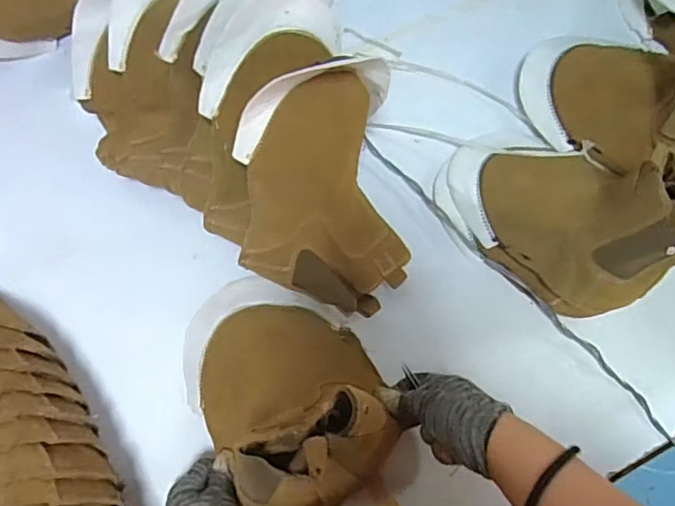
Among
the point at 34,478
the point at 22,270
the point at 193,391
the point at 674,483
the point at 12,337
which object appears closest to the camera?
the point at 34,478

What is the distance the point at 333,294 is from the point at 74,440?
27.3 cm

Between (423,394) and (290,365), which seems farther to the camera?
(290,365)

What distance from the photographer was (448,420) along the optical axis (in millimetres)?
470

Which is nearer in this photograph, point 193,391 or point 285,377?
point 285,377

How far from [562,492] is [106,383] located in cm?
46.9

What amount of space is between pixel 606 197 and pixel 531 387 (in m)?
0.221

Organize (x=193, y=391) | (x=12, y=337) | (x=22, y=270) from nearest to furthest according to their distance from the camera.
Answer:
(x=12, y=337) < (x=193, y=391) < (x=22, y=270)

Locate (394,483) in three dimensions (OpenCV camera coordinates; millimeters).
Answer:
(57, 230, 569)

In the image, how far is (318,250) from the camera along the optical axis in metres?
0.563

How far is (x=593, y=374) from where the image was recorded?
606mm

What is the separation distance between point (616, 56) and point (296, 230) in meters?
0.445

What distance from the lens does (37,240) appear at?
0.684 metres

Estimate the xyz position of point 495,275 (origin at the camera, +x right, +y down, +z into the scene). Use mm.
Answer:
(177, 25, 641)

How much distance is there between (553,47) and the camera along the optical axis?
703mm

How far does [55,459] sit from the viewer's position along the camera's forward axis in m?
0.465

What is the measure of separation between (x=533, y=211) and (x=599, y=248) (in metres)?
0.088

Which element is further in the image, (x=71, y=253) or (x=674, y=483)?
(x=674, y=483)

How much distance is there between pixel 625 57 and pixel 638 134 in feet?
0.378

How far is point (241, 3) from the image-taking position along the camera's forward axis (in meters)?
0.521

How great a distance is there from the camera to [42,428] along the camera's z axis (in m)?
0.479

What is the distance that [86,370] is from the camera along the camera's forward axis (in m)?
0.616

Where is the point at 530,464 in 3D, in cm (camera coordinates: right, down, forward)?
(14.1, 15.5, 41.9)
